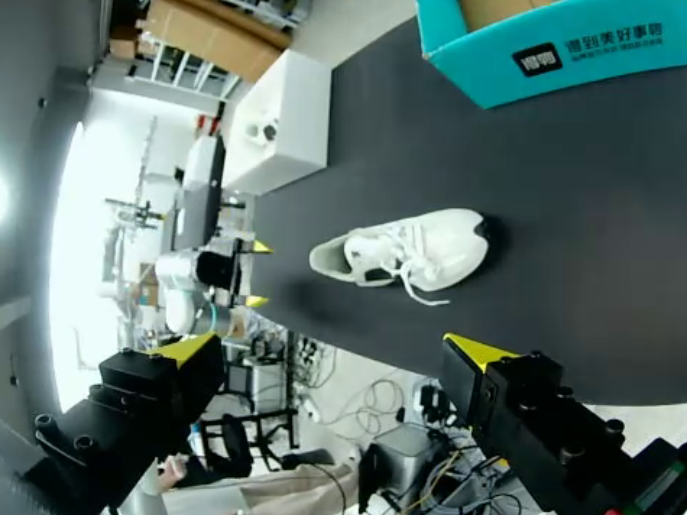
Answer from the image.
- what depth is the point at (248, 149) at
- roughly 0.93 metres
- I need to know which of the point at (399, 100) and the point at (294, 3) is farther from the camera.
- the point at (294, 3)
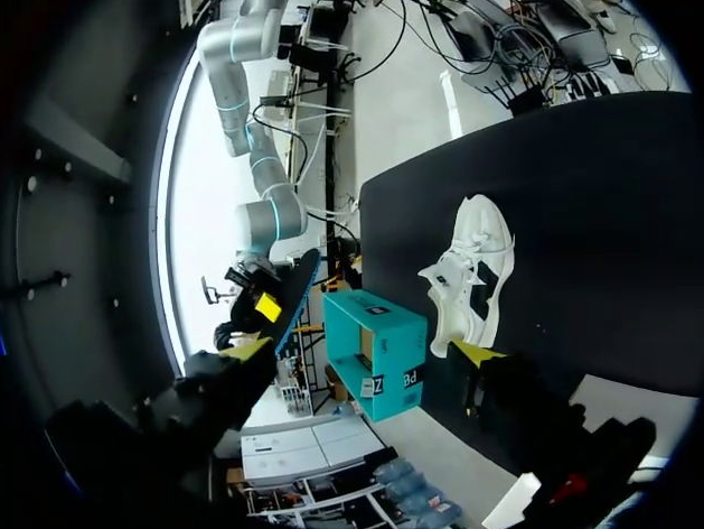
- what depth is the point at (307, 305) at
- roughly 3.37 metres
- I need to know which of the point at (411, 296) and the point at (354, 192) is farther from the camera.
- the point at (354, 192)
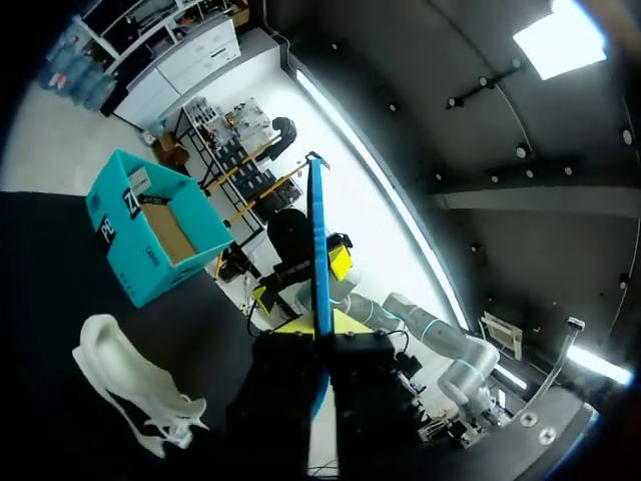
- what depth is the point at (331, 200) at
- roughly 3.21 metres
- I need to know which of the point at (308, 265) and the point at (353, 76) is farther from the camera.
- the point at (353, 76)
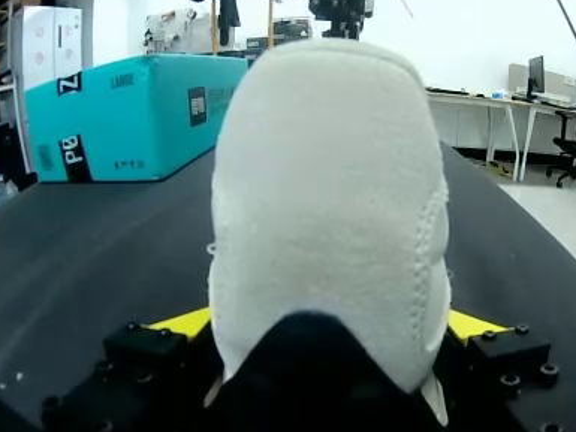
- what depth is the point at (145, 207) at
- roughly 0.30 metres
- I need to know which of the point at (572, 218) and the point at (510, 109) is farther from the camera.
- the point at (510, 109)
